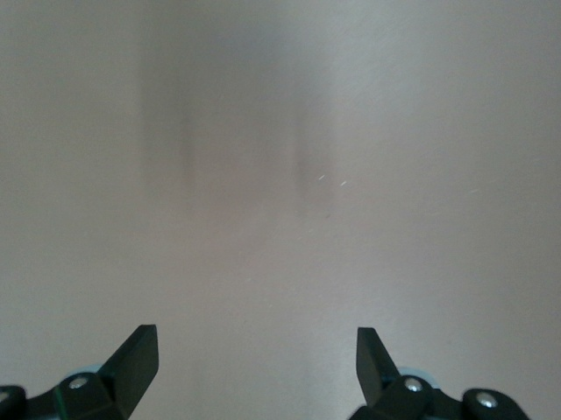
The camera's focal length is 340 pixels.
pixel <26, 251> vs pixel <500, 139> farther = pixel <26, 251>
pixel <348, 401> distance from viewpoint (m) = 0.301
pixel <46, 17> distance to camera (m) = 0.304
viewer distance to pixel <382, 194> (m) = 0.288
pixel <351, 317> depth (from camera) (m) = 0.296
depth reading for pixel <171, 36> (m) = 0.296
